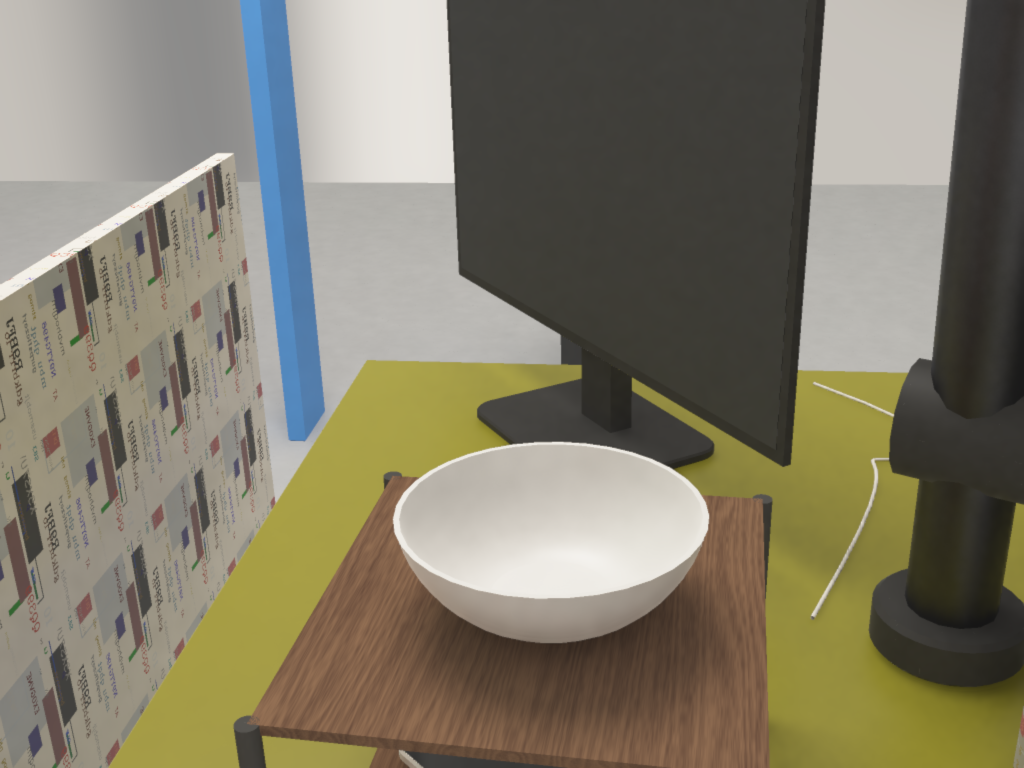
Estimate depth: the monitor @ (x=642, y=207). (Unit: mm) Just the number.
1026
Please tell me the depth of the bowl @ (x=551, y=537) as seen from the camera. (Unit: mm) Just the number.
672
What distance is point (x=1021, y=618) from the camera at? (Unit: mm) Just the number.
828
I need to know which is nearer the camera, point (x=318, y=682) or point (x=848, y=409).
point (x=318, y=682)
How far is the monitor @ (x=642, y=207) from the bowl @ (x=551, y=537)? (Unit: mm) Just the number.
437
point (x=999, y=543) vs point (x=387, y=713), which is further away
point (x=999, y=543)
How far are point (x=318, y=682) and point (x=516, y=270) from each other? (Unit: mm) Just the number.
750
